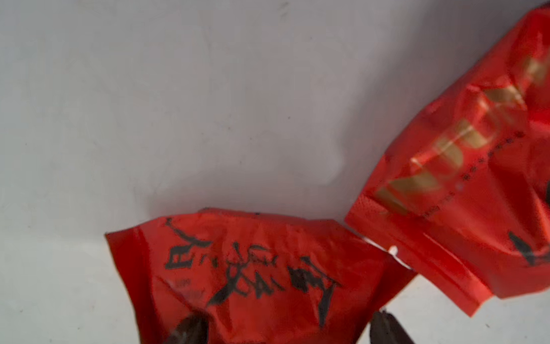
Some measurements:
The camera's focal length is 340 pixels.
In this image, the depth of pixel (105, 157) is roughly 10 cm.
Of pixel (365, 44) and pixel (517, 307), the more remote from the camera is pixel (517, 307).
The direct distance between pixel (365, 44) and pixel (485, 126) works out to 3 cm.
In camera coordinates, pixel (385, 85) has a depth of 9 cm.
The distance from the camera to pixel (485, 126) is 8 cm.
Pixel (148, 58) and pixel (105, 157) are 3 cm apart.
